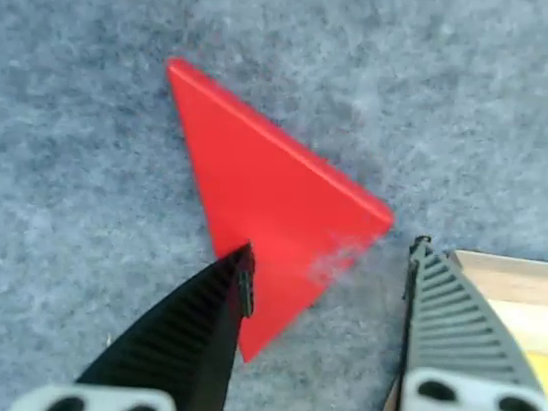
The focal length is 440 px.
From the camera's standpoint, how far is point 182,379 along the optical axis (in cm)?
8.4

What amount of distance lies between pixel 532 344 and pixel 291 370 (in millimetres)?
75

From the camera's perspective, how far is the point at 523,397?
7.3 cm

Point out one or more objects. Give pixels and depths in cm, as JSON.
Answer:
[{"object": "red triangle", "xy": [266, 203], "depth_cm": 11.1}]

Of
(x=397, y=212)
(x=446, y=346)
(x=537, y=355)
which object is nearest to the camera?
(x=446, y=346)

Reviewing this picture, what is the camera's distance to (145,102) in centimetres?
10.1

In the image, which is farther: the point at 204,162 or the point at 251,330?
the point at 251,330

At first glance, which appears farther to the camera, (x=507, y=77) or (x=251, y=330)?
(x=251, y=330)

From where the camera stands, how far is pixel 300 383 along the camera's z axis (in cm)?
15.0

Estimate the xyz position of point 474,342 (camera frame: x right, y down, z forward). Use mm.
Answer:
(38, 26, 87)

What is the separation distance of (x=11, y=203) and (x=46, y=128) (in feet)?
0.081

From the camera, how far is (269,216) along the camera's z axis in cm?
11.3

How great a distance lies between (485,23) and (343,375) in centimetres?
11.1

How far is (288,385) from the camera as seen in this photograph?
15.0 cm

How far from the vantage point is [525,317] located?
0.434 feet

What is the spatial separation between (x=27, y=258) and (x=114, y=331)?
1.32 inches

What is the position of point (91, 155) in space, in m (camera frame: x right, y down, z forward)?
(-0.044, -0.012, 0.108)

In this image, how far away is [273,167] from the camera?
4.14 inches
